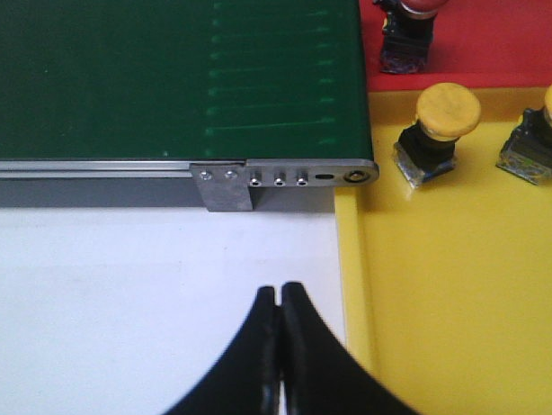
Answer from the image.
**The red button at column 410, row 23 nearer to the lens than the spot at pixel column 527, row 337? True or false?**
False

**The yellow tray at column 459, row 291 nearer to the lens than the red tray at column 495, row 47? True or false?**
True

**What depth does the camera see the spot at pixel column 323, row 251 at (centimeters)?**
Approximately 31.5 cm.

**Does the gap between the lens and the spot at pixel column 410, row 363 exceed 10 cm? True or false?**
True

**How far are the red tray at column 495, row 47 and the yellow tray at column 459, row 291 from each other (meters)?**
roughly 0.220 m

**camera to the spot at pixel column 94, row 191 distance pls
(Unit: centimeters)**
Roughly 34.4 cm.

